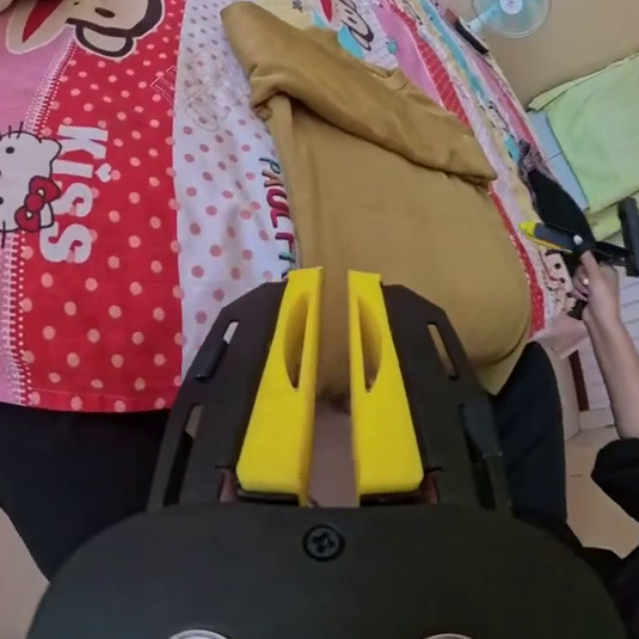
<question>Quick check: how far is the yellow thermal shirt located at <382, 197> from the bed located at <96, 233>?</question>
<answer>Approx. 28.4 cm</answer>
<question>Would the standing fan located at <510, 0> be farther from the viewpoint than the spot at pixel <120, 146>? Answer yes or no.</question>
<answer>Yes</answer>
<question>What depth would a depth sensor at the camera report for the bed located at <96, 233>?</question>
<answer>Approx. 18.5 cm</answer>
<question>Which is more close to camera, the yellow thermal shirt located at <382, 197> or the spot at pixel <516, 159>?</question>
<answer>The yellow thermal shirt located at <382, 197></answer>
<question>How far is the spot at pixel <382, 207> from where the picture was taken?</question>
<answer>Approx. 34.6 cm</answer>
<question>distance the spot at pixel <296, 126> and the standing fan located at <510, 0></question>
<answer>Approx. 152.2 cm</answer>
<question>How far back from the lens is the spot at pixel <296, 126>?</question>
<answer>Approx. 30.0 cm</answer>
